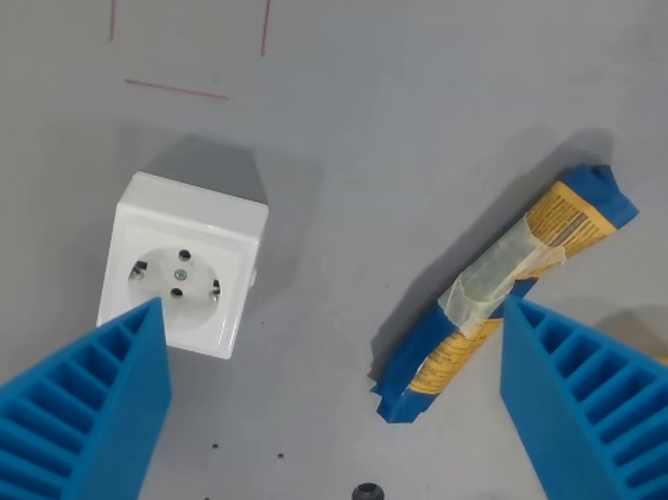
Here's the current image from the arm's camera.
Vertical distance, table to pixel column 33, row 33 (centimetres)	0.0
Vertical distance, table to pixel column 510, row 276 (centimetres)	3.7
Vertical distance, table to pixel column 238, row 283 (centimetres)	5.1
